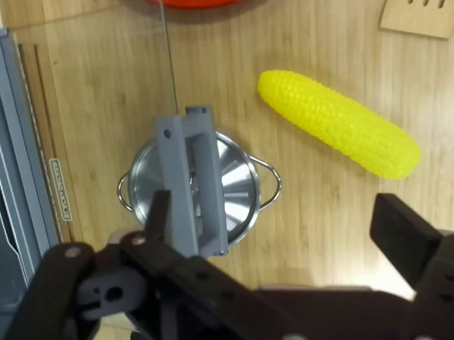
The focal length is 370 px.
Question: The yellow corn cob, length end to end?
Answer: About 15.0 cm

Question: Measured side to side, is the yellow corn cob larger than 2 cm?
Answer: Yes

